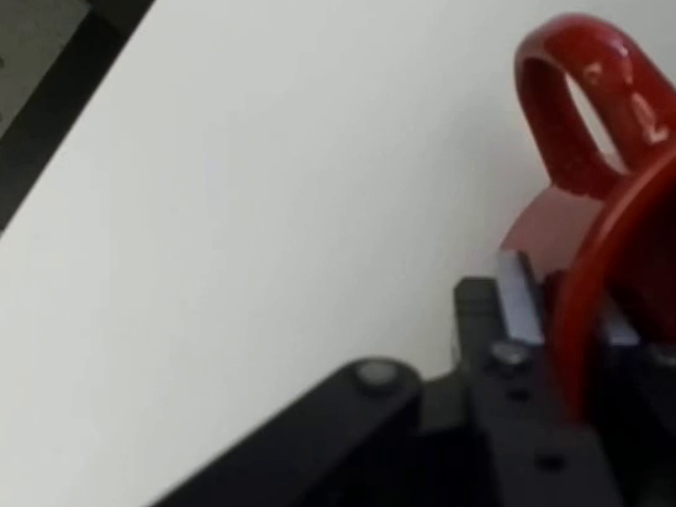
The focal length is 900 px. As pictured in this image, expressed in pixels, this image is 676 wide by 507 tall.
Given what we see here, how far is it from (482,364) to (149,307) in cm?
11.8

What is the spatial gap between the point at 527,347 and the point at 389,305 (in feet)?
0.325

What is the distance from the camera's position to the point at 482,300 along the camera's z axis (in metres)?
0.158

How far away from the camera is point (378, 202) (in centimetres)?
22.7

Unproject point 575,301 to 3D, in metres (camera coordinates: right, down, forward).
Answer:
(0.035, 0.007, 0.133)

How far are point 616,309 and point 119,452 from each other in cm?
13.5

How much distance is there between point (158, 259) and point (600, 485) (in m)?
0.152

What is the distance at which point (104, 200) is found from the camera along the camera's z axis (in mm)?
225

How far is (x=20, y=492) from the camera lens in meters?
0.229

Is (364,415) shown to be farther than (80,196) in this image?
No

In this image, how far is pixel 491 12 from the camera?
0.225 metres

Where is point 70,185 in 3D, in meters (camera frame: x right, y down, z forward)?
(-0.065, -0.017, 0.224)

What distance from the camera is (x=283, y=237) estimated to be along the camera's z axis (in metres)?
0.227

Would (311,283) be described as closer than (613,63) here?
No

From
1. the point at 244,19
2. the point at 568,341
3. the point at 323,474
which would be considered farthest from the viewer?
the point at 244,19

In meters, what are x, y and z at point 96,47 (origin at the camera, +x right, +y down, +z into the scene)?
(-0.284, -0.244, 1.071)

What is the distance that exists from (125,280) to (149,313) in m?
0.010

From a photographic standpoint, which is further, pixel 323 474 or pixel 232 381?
pixel 232 381

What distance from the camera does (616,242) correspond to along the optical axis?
0.431 ft

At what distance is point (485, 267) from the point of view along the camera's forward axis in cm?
23.0

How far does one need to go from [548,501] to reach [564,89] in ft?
0.407

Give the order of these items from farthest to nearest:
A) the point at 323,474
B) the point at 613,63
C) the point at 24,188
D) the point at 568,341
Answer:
1. the point at 24,188
2. the point at 613,63
3. the point at 568,341
4. the point at 323,474

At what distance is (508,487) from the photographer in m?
0.095
